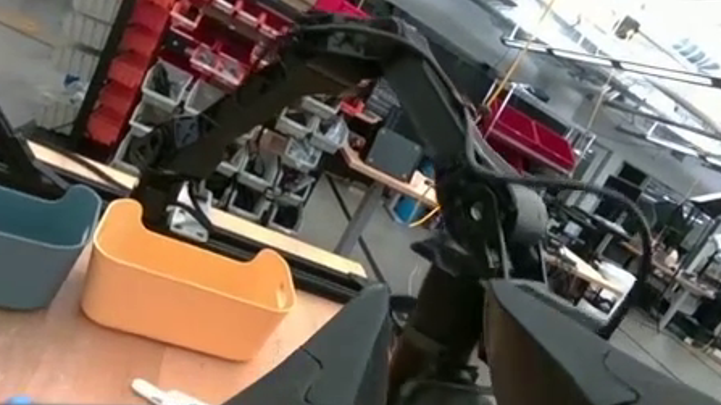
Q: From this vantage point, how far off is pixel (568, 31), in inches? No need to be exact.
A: I'd say 191 in.
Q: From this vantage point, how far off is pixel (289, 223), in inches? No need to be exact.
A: I'd say 97 in.
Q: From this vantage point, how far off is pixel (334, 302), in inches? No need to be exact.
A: I'd say 31 in.
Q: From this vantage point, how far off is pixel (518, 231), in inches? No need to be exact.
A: I'd say 14 in.
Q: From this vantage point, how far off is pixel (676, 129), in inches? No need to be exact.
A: I'd say 195 in.
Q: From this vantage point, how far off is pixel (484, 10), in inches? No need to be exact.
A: I'd say 200 in.
